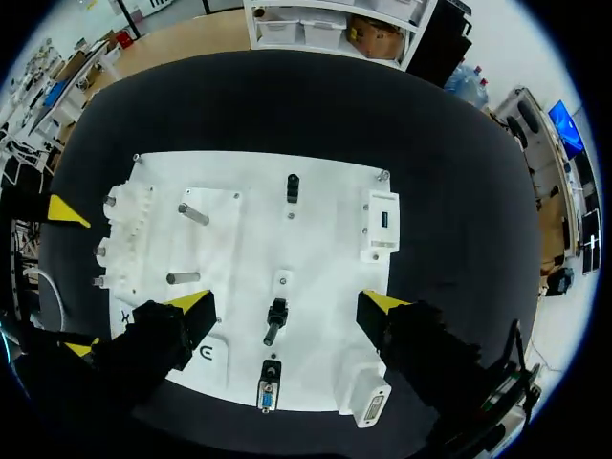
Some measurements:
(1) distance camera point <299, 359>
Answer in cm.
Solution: ~14.3 centimeters
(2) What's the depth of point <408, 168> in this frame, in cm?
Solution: ~18.9 centimeters
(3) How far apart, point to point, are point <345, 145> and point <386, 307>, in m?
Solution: ~0.163 meters
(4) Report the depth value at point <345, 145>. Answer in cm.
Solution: ~19.2 centimeters
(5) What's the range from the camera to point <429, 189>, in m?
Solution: ~0.186 meters
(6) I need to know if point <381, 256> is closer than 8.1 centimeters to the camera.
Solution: no
